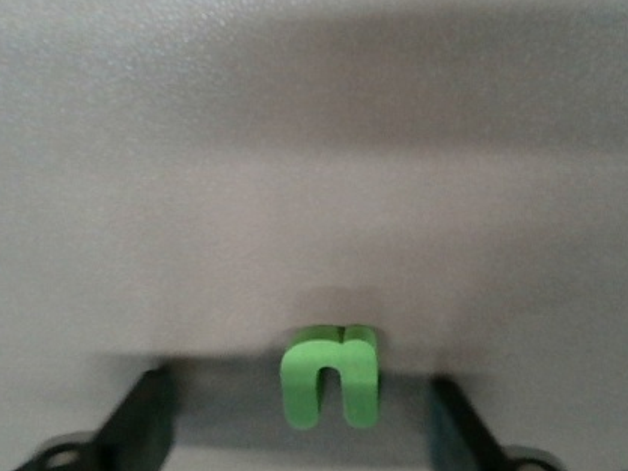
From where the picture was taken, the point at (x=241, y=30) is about 0.128 m away.
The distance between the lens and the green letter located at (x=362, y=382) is 0.143 m.
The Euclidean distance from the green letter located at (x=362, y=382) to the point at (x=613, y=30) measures 0.098 m.
